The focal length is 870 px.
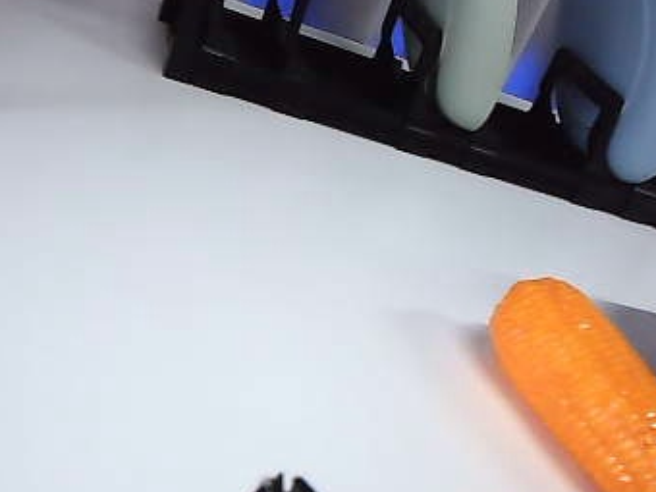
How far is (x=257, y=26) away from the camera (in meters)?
0.632

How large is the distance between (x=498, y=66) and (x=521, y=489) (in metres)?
0.302

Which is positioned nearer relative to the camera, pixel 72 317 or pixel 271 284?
pixel 72 317

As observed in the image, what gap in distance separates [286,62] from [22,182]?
0.243 meters

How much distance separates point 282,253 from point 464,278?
111 millimetres

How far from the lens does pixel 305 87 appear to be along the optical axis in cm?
56.9

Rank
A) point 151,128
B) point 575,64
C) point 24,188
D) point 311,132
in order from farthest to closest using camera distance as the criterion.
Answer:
1. point 575,64
2. point 311,132
3. point 151,128
4. point 24,188

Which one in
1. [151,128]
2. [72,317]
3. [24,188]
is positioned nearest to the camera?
[72,317]

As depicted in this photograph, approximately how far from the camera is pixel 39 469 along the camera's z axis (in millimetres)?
250

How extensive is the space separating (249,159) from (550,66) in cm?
33.1

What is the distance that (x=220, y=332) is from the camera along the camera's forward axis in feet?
1.129

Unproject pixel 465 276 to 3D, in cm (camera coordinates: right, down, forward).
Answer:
(7.4, 1.7, 47.8)

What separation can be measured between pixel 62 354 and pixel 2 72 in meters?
0.221

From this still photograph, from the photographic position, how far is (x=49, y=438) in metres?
0.262

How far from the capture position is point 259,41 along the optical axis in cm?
60.7

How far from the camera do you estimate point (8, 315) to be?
0.989 ft

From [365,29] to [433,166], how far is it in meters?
0.231

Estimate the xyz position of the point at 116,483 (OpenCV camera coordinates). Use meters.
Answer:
(-0.064, 0.072, 0.258)

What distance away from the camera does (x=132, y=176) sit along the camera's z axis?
0.422 metres

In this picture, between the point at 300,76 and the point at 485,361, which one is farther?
the point at 300,76

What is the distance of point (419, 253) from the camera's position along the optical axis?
0.479 m

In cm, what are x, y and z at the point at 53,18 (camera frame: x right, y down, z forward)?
(-16.9, -13.9, 54.8)
